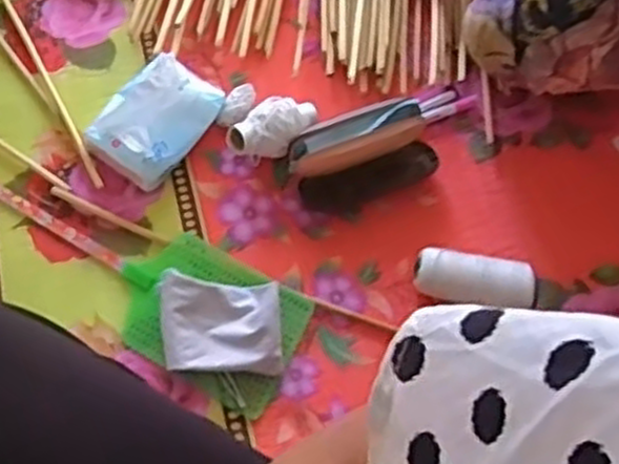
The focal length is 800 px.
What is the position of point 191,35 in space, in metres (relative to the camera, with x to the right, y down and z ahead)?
(-0.138, -0.233, 0.925)

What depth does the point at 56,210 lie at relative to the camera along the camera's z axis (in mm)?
841

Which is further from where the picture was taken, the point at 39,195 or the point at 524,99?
the point at 524,99

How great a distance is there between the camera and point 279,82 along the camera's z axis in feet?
3.062

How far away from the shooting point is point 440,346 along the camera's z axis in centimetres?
30.3

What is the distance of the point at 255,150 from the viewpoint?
0.869 metres

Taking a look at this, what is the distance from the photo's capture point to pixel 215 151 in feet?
2.951

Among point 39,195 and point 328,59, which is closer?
point 39,195

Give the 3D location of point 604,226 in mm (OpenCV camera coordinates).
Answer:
(312, -12, 959)

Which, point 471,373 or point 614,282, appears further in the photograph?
point 614,282

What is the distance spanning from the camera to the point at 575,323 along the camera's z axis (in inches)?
10.38

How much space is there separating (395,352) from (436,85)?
0.681 metres

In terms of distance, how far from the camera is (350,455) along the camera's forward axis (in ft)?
1.124

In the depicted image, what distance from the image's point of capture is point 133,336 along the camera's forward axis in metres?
0.806

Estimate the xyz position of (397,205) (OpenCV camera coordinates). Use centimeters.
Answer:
(9.2, -3.2, 92.2)

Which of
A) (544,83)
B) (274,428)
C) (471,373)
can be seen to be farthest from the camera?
(544,83)

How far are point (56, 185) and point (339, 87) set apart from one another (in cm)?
34.4

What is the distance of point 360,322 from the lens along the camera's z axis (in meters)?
0.861

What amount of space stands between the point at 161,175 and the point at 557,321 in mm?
637

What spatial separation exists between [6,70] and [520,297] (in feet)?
1.995

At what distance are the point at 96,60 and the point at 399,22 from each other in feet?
1.229

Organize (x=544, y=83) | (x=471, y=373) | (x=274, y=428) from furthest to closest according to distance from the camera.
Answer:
(x=544, y=83) → (x=274, y=428) → (x=471, y=373)

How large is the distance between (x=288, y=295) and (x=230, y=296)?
0.059 m
